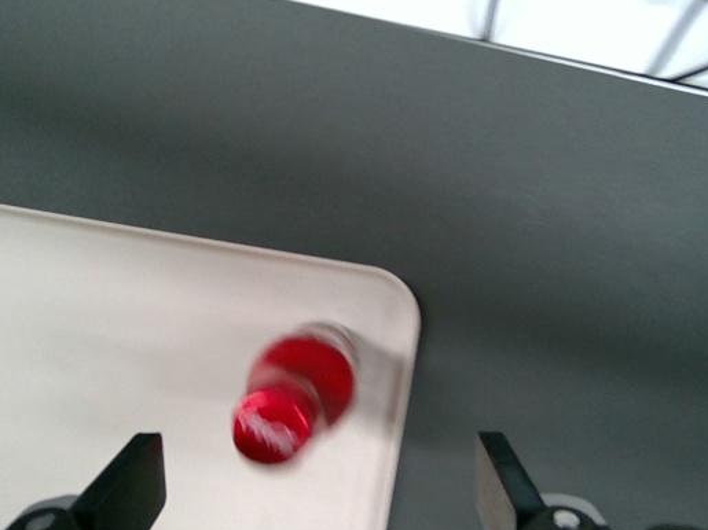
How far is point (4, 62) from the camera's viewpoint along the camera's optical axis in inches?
14.49

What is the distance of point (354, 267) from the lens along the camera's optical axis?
1.169ft

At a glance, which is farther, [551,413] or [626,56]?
[626,56]

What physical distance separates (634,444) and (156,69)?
0.414 m

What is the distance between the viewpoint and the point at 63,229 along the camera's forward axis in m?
0.362

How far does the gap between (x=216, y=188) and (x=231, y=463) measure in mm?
186

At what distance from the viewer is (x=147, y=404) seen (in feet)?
1.163

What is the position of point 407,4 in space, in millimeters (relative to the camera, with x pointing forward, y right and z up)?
(389, 40, 193)

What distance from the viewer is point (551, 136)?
0.363 meters

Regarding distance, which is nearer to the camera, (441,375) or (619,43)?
(441,375)

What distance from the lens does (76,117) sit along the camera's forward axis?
14.40 inches

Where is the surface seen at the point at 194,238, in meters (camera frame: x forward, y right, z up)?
(0.358, -0.108, 0.018)

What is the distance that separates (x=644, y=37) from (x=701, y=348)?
0.730 ft

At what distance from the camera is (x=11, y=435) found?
0.354 metres

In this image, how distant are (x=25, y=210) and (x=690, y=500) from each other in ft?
1.605

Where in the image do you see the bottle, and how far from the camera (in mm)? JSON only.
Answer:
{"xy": [277, 423], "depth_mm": 188}

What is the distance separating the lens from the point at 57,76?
36.7 cm
